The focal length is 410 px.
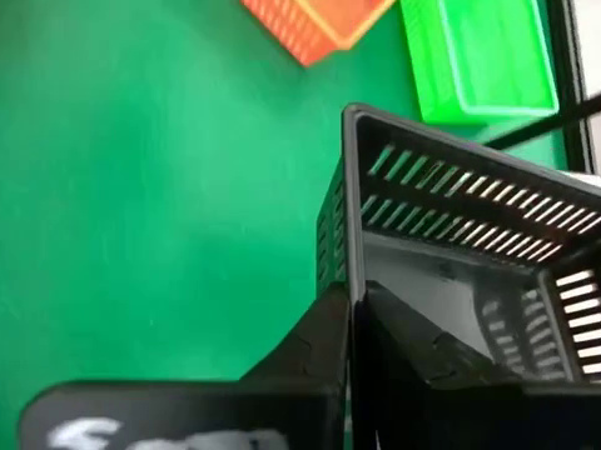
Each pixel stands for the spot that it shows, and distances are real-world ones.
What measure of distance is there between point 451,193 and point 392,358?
100mm

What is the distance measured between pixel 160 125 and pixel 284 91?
9.4 cm

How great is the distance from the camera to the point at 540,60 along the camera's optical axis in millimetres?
338

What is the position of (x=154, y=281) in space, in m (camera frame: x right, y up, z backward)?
(-0.088, -0.034, -0.246)

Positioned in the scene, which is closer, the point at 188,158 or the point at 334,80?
the point at 188,158

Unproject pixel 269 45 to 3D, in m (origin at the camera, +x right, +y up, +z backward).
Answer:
(-0.023, 0.133, -0.302)

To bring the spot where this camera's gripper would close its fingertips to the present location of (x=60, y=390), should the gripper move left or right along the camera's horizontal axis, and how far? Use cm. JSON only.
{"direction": "left", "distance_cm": 3.4}

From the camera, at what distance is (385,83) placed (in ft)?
1.115

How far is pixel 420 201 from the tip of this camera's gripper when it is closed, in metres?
0.067

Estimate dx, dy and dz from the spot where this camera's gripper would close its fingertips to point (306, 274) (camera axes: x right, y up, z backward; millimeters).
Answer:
(-9, -15, -176)

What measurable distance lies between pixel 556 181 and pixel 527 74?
0.247 metres

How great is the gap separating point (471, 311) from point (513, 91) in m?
0.264

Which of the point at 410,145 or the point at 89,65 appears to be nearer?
the point at 410,145

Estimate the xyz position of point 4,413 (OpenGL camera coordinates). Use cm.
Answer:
(-15.1, -9.6, -20.8)

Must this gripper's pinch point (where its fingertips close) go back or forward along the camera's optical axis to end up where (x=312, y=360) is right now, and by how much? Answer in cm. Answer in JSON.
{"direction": "back", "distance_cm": 4.5}

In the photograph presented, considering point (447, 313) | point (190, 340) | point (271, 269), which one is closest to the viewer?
point (447, 313)

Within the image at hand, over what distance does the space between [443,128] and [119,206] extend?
0.268 metres

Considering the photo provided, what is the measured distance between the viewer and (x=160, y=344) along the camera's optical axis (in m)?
0.242

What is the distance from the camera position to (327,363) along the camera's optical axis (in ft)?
0.205

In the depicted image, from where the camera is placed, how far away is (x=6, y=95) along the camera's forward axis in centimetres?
23.1

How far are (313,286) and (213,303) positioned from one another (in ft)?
0.230

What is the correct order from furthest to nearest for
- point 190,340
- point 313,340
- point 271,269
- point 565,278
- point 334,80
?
point 334,80 → point 271,269 → point 190,340 → point 565,278 → point 313,340

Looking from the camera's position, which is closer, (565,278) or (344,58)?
(565,278)

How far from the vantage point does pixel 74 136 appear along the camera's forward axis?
241mm

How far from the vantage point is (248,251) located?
0.272 m

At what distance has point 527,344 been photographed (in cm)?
18.4

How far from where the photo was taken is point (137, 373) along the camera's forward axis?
23.5cm
